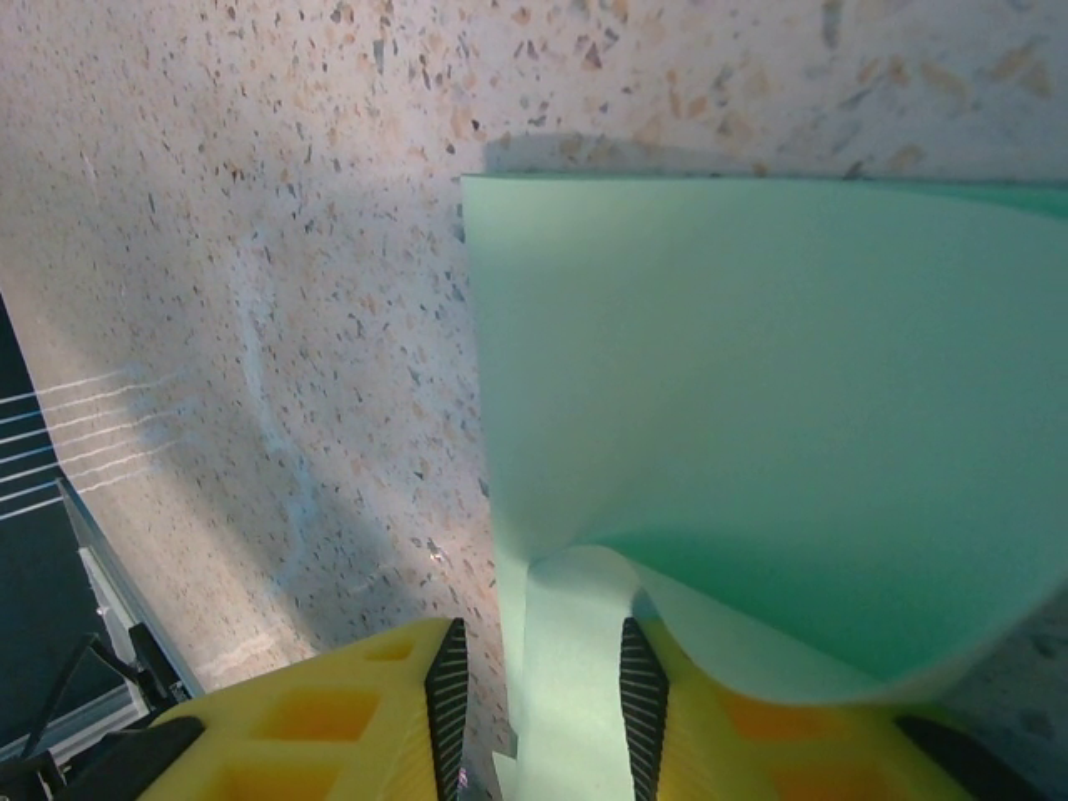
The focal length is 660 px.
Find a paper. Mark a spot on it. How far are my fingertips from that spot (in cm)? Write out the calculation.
Where the fingertips would meet: pixel (546, 649), depth ≈ 9.3 cm
Paper: pixel (785, 392), depth ≈ 6.5 cm
Forward = object depth − fingertip depth = 6.5 − 9.3 = -2.8 cm
Right of the fingertips ≈ 2.3 cm
Down from the fingertips ≈ -3.6 cm
Straight-line distance = √(forward² + right² + down²) = √((-2.8)² + 2.3² + (-3.6)²) = 5.1 cm
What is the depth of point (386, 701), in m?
0.066
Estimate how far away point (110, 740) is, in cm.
40.0
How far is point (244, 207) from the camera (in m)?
0.142
